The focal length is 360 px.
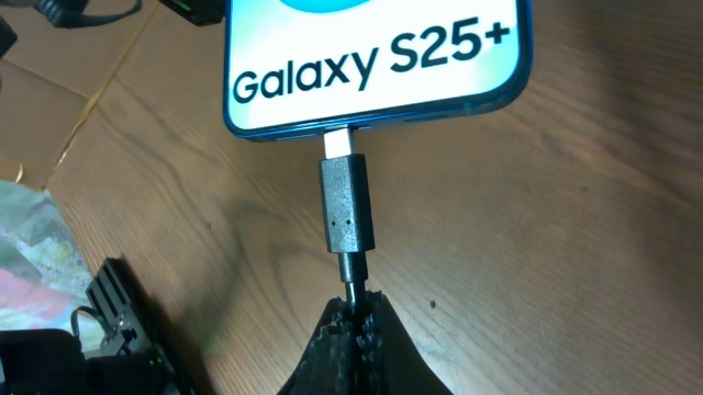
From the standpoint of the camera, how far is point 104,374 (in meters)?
0.338

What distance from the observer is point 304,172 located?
15.70 inches

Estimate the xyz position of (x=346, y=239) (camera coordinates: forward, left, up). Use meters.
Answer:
(0.089, 0.000, -0.011)

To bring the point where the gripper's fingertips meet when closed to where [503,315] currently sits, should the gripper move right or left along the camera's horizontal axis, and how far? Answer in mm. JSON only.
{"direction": "right", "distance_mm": 117}

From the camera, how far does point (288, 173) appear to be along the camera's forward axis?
1.345 feet

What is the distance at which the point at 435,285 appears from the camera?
0.973 ft

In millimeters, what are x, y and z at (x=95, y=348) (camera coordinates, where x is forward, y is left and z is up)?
(446, 320, -193)

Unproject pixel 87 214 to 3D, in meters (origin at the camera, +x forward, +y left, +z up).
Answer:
(0.604, 0.446, -0.032)

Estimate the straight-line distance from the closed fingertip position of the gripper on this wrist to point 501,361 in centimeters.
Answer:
21.6

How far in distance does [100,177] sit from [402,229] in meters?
0.566

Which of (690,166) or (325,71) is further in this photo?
(690,166)

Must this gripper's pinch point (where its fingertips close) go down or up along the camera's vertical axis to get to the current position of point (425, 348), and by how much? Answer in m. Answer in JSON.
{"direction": "down", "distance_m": 0.088}

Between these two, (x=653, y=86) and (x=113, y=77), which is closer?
(x=653, y=86)

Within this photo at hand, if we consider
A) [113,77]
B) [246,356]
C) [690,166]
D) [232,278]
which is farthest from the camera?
[113,77]

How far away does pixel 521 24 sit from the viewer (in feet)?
0.222

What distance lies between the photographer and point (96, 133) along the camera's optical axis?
2.205 ft

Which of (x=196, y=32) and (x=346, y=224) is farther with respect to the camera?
(x=196, y=32)

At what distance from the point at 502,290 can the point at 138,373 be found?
0.363m

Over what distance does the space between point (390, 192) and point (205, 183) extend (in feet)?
0.874

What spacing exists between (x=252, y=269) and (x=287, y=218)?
0.070 metres

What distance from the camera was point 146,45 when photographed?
0.675 m

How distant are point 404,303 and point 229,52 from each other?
0.851 ft

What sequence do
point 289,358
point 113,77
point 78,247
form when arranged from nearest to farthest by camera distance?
point 289,358
point 78,247
point 113,77

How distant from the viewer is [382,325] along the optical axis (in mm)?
75

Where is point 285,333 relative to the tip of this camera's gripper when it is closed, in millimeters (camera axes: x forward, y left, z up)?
(258, 62, -101)

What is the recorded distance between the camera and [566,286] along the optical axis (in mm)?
253

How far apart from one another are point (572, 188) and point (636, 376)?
0.129m
